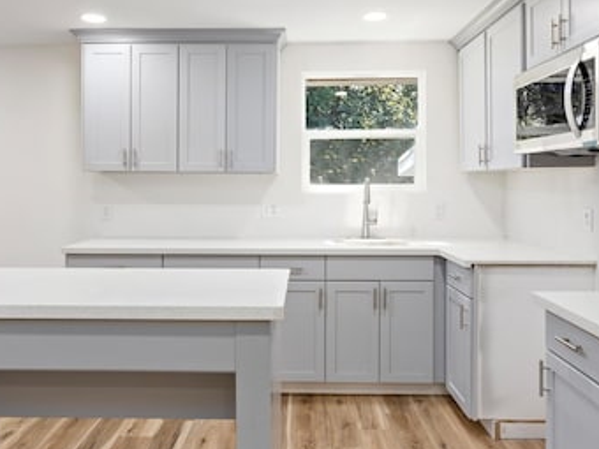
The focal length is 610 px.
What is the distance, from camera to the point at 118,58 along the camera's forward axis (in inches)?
151

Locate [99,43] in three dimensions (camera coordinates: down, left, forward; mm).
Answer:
(-1164, 1282, 3851)

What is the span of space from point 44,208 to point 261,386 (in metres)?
3.20

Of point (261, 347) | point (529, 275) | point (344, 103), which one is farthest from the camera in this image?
point (344, 103)

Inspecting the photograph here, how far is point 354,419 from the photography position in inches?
130

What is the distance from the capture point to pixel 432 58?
4168 millimetres

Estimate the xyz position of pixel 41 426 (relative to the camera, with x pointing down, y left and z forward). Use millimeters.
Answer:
(1037, 1328, 3165)

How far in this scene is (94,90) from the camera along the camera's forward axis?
3867 millimetres

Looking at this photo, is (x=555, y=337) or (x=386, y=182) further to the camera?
(x=386, y=182)

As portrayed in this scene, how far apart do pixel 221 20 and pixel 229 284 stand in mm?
2193

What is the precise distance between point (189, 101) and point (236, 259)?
3.51 feet

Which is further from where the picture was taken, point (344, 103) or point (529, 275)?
point (344, 103)

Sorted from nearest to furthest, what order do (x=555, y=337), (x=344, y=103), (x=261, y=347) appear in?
(x=261, y=347), (x=555, y=337), (x=344, y=103)

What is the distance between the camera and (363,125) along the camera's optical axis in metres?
4.27

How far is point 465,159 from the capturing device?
395cm

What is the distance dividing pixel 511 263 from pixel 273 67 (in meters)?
1.86

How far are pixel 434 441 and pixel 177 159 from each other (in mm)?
2221

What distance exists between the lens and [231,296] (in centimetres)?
172

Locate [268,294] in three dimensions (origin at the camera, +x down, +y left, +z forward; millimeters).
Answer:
(196, 88, 1733)

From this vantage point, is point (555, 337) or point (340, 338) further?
point (340, 338)

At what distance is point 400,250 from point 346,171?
92 centimetres

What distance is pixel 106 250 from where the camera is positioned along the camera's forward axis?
3.57 meters

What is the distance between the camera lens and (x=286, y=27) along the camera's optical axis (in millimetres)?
3751
